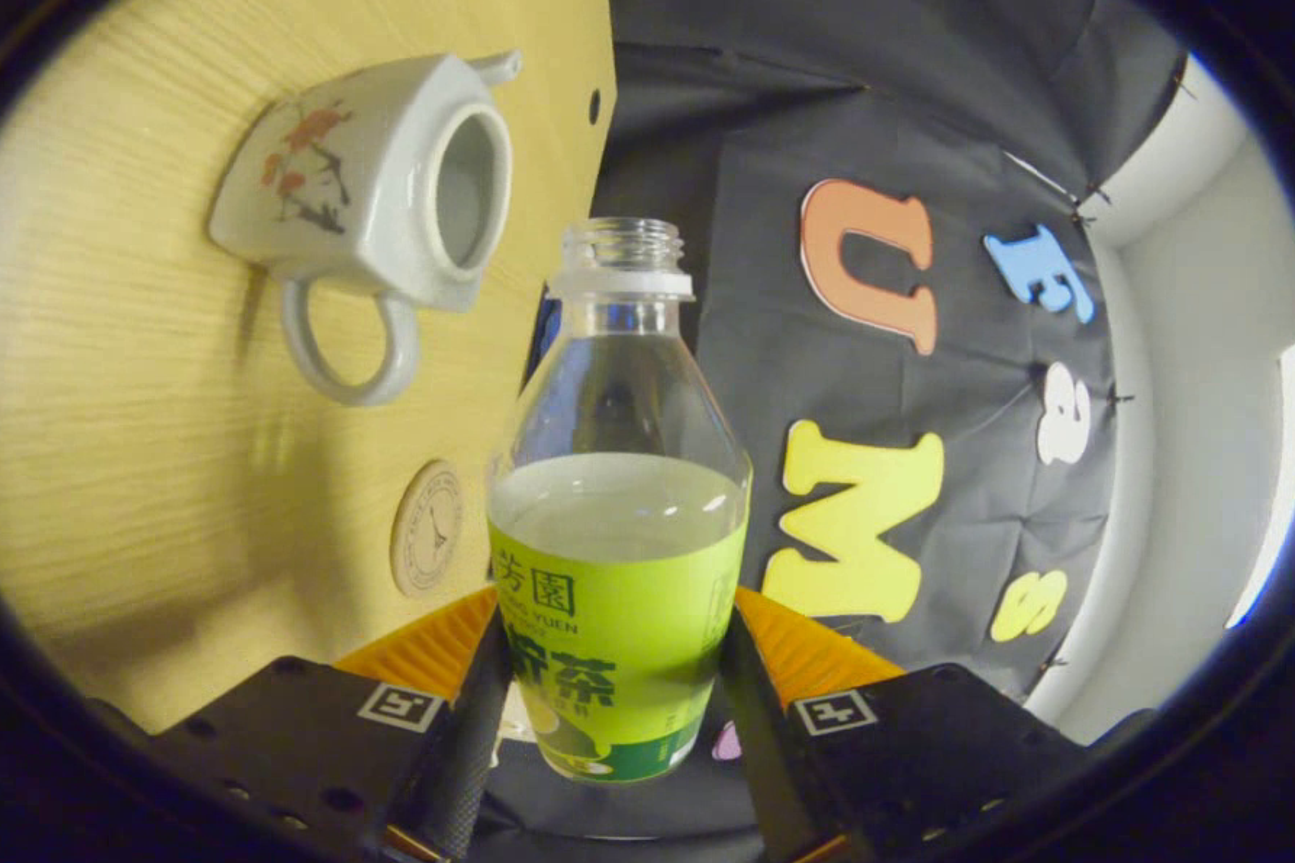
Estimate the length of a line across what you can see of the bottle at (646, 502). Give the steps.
Actual span ≈ 5.9 cm
Endpoints: (489, 487), (746, 513)
Span in pixels = √((746 − 489)² + (513 − 487)²) = 258 px
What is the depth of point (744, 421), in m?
0.643
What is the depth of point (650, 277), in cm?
10.2
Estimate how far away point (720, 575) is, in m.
0.099
